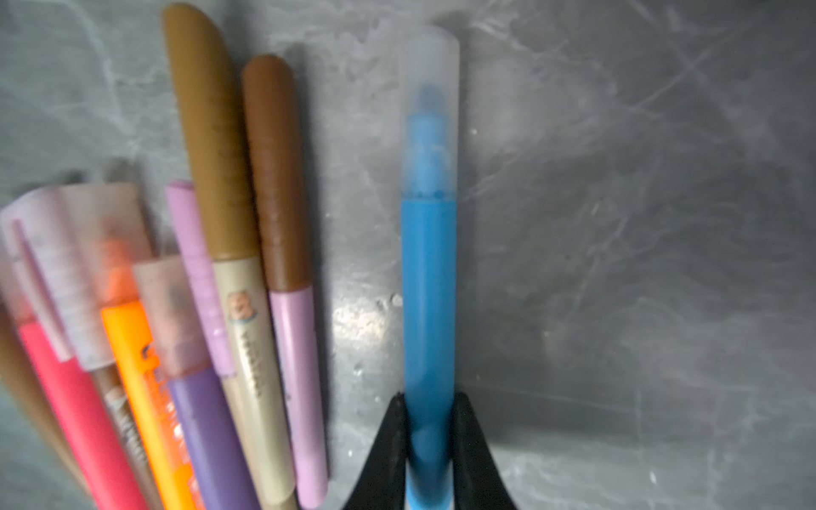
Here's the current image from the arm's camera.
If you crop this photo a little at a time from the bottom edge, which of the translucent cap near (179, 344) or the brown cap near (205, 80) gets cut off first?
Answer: the translucent cap
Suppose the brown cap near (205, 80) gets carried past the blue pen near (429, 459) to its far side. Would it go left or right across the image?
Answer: right
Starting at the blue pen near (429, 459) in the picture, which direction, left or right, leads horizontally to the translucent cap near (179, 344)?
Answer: left
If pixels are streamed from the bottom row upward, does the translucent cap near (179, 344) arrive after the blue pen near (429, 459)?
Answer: yes
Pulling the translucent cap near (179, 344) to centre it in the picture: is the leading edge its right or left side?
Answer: right
